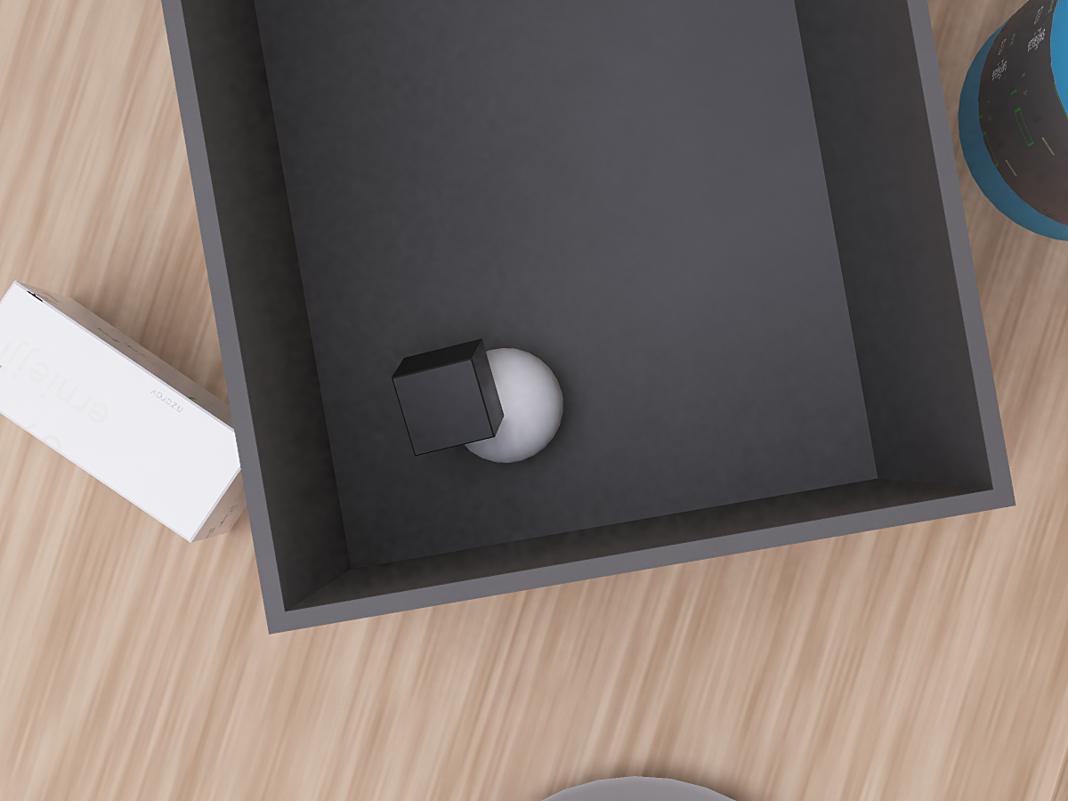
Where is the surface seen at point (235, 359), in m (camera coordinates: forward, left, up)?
(0.630, 0.079, 0.011)

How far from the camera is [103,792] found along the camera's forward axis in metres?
0.847

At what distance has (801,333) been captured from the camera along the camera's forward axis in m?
0.846

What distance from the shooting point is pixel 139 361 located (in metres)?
0.772

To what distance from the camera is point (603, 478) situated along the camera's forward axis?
0.846 metres

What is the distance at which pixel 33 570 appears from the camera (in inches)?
33.42

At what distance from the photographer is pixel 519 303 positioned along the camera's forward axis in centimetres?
84.7

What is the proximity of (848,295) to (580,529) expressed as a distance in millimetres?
126

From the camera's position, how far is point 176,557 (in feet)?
2.785

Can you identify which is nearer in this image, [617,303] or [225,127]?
[225,127]

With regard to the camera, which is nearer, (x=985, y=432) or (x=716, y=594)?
(x=985, y=432)

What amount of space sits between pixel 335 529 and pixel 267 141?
5.27 inches

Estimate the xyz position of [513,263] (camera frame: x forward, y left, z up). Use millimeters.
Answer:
(847, 7, 49)

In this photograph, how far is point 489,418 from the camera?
77.9 centimetres

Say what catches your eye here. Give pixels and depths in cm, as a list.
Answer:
- ball (521, 407): 80.8 cm
- cube (448, 397): 77.8 cm

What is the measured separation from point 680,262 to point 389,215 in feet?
0.344

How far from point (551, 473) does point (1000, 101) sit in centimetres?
20.4

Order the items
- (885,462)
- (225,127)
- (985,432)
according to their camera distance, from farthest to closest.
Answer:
(885,462), (225,127), (985,432)
